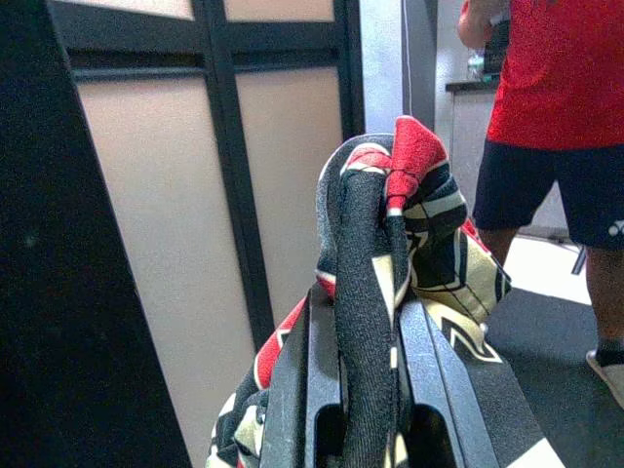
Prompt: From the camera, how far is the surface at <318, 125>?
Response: 902 millimetres

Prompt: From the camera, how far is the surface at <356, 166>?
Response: 86 millimetres

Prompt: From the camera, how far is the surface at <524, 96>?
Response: 937 millimetres

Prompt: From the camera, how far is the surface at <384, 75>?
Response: 1009 millimetres

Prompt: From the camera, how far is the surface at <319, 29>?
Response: 844 millimetres

